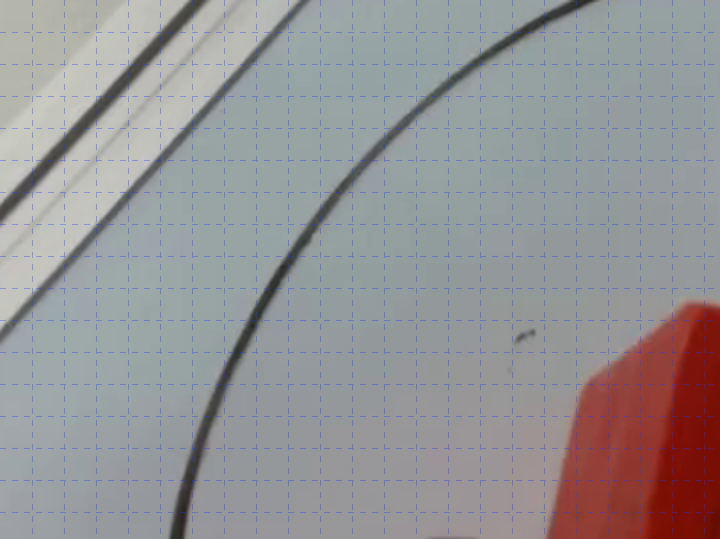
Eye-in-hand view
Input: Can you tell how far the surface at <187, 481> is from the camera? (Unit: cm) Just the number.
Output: 15.1
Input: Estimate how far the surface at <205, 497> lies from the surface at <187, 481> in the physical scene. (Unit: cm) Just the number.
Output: 0.3
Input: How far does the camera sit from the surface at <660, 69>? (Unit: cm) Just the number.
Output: 16.5
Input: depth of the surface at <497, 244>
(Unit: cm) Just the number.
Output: 15.9
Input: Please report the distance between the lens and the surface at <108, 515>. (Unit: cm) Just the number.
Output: 15.0
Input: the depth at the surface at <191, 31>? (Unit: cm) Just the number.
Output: 16.6
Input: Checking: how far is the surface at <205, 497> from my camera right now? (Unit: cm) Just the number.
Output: 15.0
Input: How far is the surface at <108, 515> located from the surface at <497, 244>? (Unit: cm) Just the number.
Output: 5.9
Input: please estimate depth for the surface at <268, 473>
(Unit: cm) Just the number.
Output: 15.1
